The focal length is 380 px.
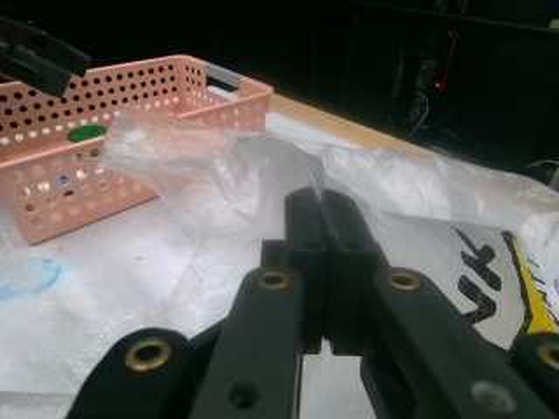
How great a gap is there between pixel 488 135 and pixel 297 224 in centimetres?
177.4

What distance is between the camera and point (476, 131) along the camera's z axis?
1.648 m

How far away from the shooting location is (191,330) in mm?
258

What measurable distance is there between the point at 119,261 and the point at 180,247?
5.0 cm

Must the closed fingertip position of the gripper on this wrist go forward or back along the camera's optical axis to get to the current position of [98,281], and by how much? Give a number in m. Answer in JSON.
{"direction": "forward", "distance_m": 0.184}

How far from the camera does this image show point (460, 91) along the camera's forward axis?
167.1 cm

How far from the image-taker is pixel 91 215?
34.8cm

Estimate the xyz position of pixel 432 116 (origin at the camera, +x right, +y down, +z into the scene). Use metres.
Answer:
(0.732, -0.447, 1.798)

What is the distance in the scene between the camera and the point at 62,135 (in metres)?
0.474

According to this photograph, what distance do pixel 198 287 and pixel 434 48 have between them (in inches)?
69.28

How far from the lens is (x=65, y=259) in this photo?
12.47 inches

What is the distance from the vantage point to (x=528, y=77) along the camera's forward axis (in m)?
1.390

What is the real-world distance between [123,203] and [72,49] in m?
0.161

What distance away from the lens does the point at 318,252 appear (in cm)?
8.0

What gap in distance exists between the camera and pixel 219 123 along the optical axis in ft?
1.292

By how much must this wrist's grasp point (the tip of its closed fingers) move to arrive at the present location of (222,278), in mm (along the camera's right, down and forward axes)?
(-55, 46, 186)

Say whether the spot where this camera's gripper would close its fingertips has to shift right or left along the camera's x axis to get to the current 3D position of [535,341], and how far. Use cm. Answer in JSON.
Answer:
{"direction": "right", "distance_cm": 2.9}

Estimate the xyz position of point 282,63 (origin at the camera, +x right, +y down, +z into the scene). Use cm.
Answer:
(1.0, -51.4, 133.5)

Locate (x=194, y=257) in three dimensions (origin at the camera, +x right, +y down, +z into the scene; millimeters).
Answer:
(-70, 40, 317)

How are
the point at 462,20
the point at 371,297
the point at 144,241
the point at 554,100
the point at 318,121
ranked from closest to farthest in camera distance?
the point at 371,297 → the point at 144,241 → the point at 318,121 → the point at 462,20 → the point at 554,100

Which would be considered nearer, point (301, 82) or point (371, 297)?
point (371, 297)

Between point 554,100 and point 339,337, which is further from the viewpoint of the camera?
point 554,100

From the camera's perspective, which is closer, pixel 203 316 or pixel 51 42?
pixel 203 316

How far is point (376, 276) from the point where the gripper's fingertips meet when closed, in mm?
40

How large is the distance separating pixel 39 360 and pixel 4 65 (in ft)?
0.707

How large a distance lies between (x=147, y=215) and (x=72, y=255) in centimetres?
7.4

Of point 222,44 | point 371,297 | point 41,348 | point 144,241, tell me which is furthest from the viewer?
point 222,44
